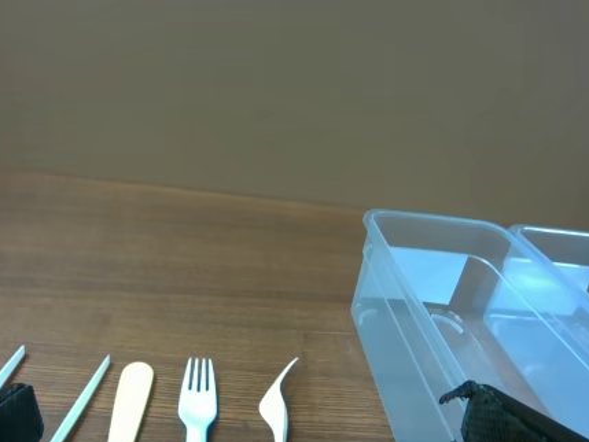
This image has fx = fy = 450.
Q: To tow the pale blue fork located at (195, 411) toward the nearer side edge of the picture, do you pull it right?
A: No
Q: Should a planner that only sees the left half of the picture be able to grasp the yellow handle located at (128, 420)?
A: Yes
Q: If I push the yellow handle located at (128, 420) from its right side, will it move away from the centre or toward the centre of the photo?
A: Away from the centre
